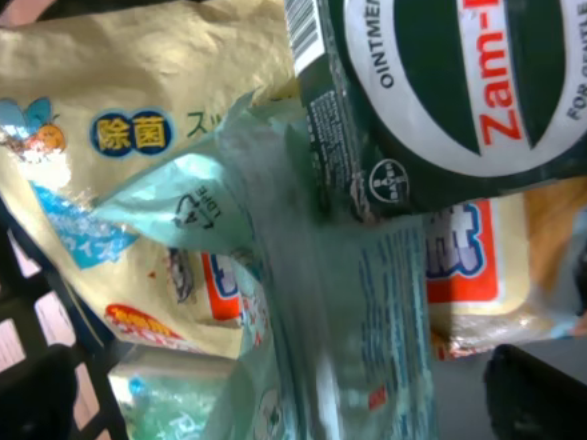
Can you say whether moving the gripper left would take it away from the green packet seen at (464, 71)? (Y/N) Y
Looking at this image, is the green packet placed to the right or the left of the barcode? Right
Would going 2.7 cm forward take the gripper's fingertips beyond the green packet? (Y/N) Y
